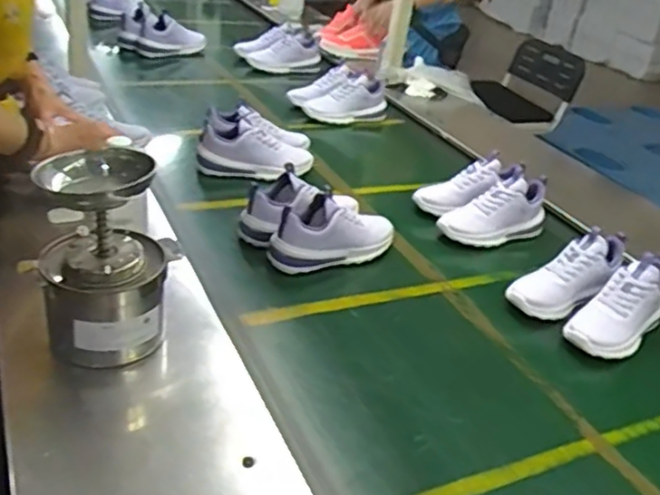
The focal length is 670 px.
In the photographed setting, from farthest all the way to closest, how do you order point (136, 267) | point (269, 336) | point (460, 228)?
1. point (460, 228)
2. point (269, 336)
3. point (136, 267)

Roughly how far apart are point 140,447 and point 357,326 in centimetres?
36.0

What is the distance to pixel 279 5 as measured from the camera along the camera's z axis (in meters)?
2.524

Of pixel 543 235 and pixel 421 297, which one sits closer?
pixel 421 297

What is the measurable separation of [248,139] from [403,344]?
550 mm

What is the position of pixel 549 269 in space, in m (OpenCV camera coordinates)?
(0.337, 0.034, 1.025)

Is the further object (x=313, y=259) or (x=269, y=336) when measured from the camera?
(x=313, y=259)

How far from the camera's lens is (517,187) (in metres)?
1.203

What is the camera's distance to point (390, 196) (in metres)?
1.315

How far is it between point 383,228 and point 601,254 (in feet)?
1.124

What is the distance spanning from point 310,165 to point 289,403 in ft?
2.050

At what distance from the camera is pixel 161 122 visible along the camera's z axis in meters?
1.851

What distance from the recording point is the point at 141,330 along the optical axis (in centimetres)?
76.4

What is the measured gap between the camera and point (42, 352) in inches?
30.01

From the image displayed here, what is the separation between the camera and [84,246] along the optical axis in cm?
75.8

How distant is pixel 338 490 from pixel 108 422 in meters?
0.258

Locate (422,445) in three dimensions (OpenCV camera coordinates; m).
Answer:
(0.107, 0.228, 0.768)

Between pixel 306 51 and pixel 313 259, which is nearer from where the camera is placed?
pixel 313 259

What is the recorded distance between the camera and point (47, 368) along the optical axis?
2.453ft

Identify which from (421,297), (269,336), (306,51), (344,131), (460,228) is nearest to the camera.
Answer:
(269,336)

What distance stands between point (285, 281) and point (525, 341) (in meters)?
0.376

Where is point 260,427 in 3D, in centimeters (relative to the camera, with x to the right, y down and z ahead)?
(-7.7, 20.0, 74.3)

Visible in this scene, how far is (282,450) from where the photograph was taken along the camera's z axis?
0.734 metres
